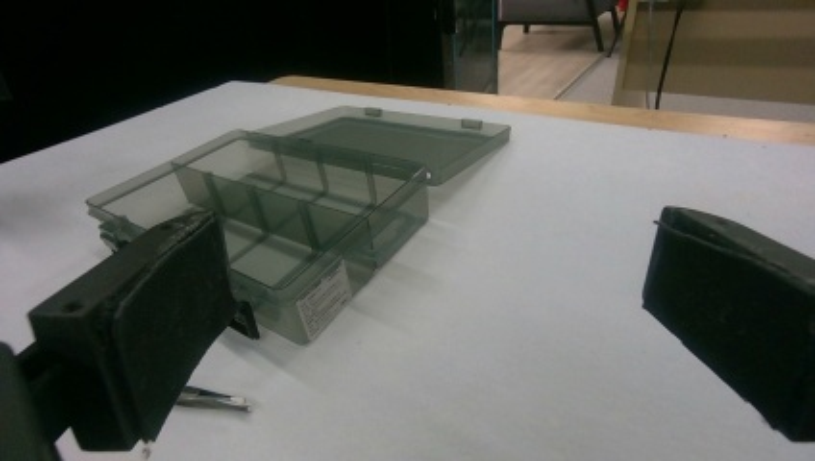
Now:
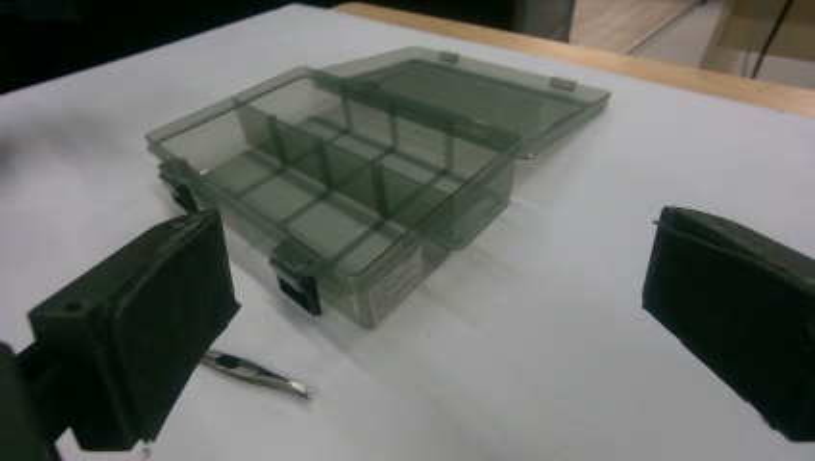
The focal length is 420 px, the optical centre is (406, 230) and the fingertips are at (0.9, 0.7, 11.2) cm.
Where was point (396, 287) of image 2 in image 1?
[325, 302]
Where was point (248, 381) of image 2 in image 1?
[188, 405]
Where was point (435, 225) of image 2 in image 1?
[354, 244]
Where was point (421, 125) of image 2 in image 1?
[344, 168]
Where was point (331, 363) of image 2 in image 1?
[270, 379]
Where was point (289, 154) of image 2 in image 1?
[227, 207]
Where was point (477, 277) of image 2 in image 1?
[401, 288]
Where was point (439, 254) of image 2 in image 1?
[365, 274]
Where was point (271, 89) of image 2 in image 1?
[209, 151]
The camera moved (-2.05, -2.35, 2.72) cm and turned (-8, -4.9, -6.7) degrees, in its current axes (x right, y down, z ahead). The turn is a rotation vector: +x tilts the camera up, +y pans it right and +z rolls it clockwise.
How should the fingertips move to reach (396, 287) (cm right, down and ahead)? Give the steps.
Same point in image 1: (325, 302)
Lens distortion: small
Corrected for the turn = (325, 302) rotated by (8, 4.9, 6.7) degrees = (358, 235)
Shift in y = 235 − 287 = -52 px
Pixels from centre = 235 − 230 = 5 px
Depth = (focal length × move down − pixels from centre × move ahead) ÷ shift = (420 × (-2.35) − 5 × 2.72) ÷ (-52) = (-987 − 13.6) ÷ (-52) = -1000.6 ÷ (-52) = 19.2 cm
Right of the camera = (x − centre x) × depth ÷ focal length = (396 − 406) × 19.2 ÷ 420 = -0.5 cm
Down from the camera = (y − centre y) × depth ÷ focal length = (287 − 230) × 19.2 ÷ 420 = 2.6 cm
Offset = (right, down, depth) − fingertips = (-0.5, 2.6, 19.2) − (0.9, 0.7, 11.2) = (-1.4, 1.9, 8.0) cm
Is that point where the fingertips would close? no
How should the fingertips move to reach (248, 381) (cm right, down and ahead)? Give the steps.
Same point in image 1: (188, 405)
Lens distortion: small
Corrected for the turn = (188, 405) rotated by (8, 4.9, 6.7) degrees = (226, 312)
Shift in y = 312 − 381 = -69 px
Pixels from centre = 312 − 230 = 82 px
Depth = (focal length × move down − pixels from centre × move ahead) ÷ shift = (420 × (-2.35) − 82 × 2.72) ÷ (-69) = (-987 − 223.04) ÷ (-69) = -1210.04 ÷ (-69) = 17.5 cm
Right of the camera ≈ -6.7 cm
Down from the camera ≈ 6.4 cm
Offset = (right, down, depth) − fingertips = (-6.7, 6.4, 17.5) − (0.9, 0.7, 11.2) = (-7.6, 5.7, 6.3) cm
Is that point where the fingertips would close? no
